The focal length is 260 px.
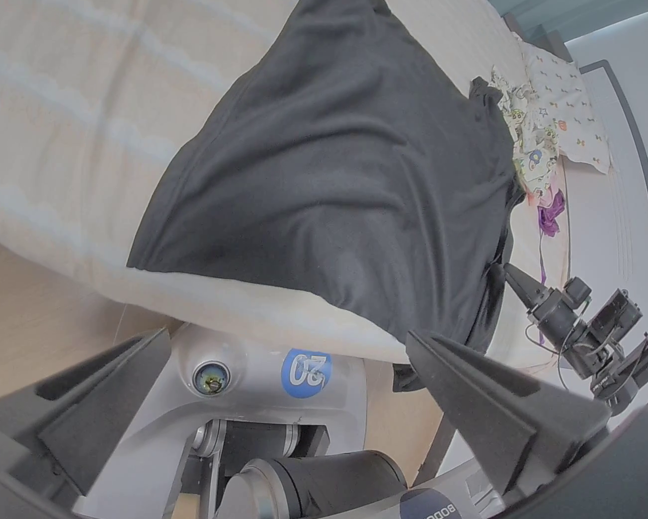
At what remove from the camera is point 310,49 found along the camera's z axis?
0.637 feet

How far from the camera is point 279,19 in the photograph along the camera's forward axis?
0.600ft

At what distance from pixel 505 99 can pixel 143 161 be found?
0.72 m

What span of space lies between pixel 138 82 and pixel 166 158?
0.06 meters

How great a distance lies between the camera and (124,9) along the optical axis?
0.10m

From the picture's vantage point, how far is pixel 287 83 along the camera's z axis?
18.3 centimetres

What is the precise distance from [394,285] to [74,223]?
0.885 ft

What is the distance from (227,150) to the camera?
0.519 ft

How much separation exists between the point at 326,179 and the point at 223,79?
0.388 feet

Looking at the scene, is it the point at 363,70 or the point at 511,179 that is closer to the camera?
the point at 363,70

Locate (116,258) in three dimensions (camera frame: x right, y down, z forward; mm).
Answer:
(-130, 4, 133)

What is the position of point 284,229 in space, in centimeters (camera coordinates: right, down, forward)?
(-2.9, -2.1, 18.8)

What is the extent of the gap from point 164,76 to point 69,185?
0.337 feet

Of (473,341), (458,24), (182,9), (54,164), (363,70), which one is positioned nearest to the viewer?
(54,164)

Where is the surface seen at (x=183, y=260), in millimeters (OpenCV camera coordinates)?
(-89, 3, 151)

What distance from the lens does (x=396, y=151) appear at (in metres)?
0.26

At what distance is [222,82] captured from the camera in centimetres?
16.0

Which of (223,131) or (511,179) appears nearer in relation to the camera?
(223,131)

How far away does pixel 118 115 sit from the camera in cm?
11.9

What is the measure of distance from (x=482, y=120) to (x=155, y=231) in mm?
537

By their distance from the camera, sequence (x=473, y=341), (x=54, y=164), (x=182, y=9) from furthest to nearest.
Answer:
1. (x=473, y=341)
2. (x=182, y=9)
3. (x=54, y=164)

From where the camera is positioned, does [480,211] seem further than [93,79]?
Yes

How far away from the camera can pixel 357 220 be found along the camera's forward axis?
227 millimetres
